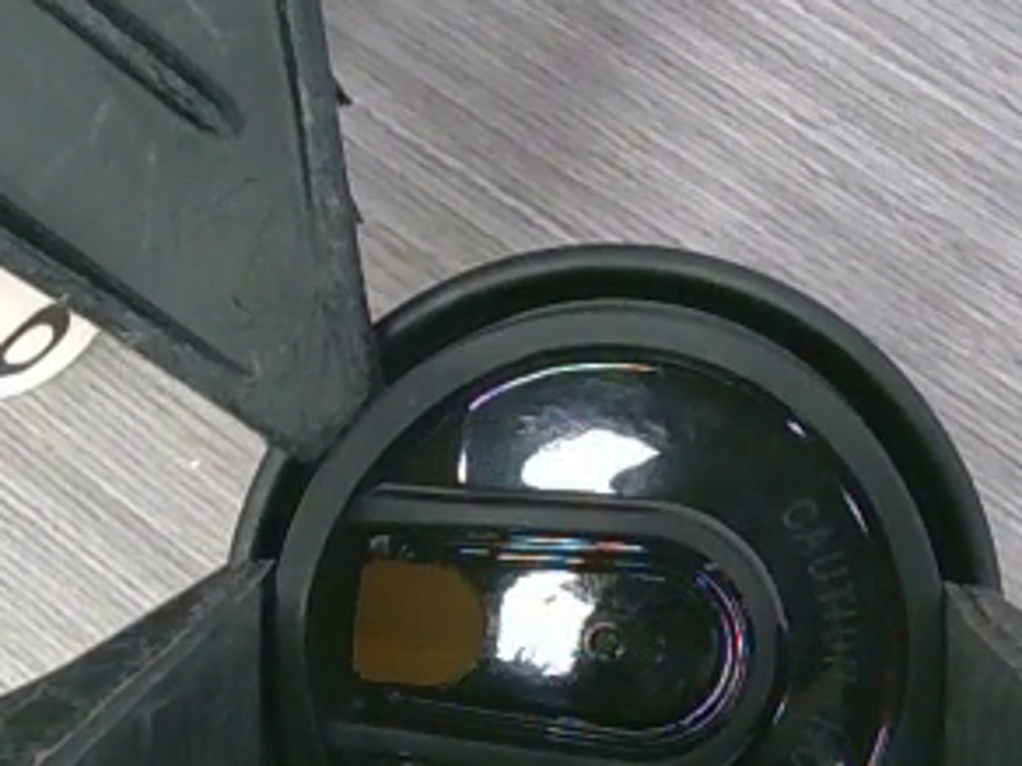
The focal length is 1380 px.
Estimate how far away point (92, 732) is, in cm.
9.8
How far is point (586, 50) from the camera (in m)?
0.283
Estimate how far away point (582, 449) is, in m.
0.148
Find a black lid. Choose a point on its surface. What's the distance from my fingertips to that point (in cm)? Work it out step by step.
Where the fingertips would meet: at (602, 626), depth ≈ 14.9 cm
Black lid: at (610, 575), depth ≈ 14.4 cm
Ahead = object depth - fingertip depth = 14.4 - 14.9 = -0.5 cm
Right of the fingertips ≈ 0.1 cm
Down from the fingertips ≈ -0.6 cm
Straight-line distance = sqrt(ahead^2 + right^2 + down^2) = sqrt((-0.5)^2 + 0.1^2 + (-0.6)^2) = 0.8 cm
